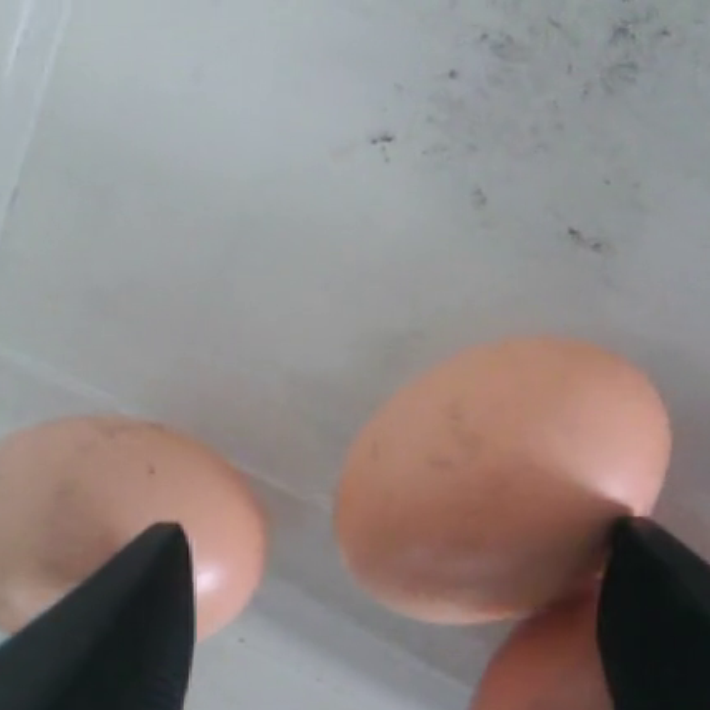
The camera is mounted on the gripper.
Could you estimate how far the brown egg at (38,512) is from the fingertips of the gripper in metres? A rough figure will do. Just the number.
0.06
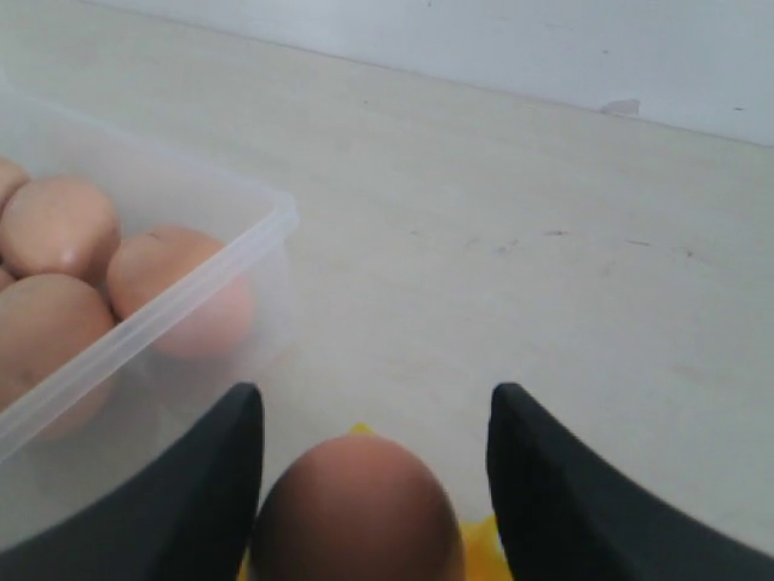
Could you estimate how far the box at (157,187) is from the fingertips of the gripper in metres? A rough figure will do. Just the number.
0.16
